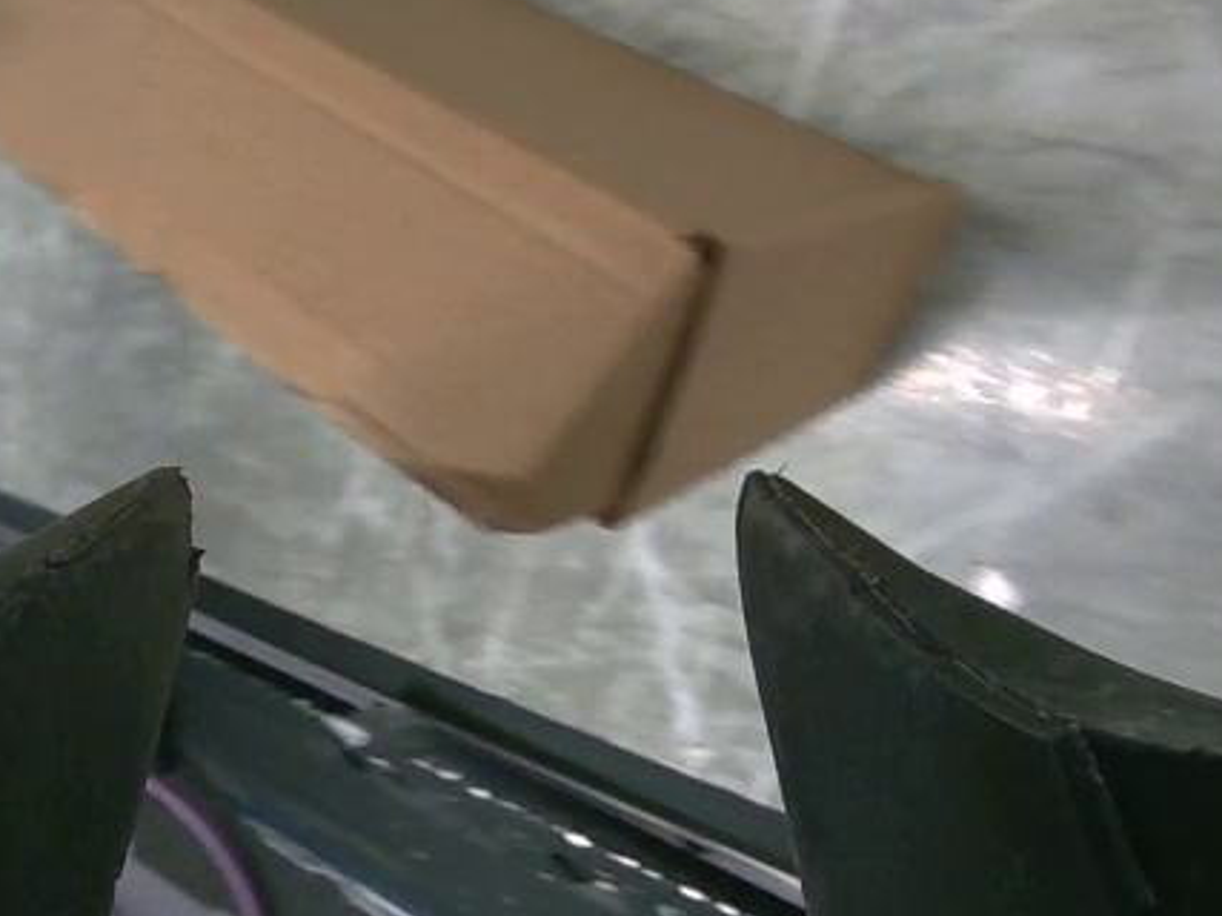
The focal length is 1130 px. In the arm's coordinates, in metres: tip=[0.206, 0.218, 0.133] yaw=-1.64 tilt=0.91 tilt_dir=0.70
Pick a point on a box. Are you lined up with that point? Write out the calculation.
Box: pixel (553, 267)
Where the gripper would land if lowered straight down: (473, 495)
Gap right in the picture ≈ -0.002 m
Gap up in the picture ≈ 0.027 m
Picture right, in the arm's axes = (cos(yaw), sin(yaw)) = (cos(-1.64), sin(-1.64)) = (-0.069, -0.998)
Picture up, in the arm's axes = (-sin(yaw), cos(yaw)) = (0.998, -0.069)
Move = gap right * picture right + gap up * picture up = -0.002 * (-0.069, -0.998) + 0.027 * (0.998, -0.069) = (0.027, 0.000) m
New position = tip + move = (0.206, 0.218) + (0.027, 0.000) = (0.233, 0.218) m
Distance to move = sqrt(0.027^2 + 0.000^2) = 0.027 m
Lined up (within 0.02 m)? 0.027 >= 0.02, so no
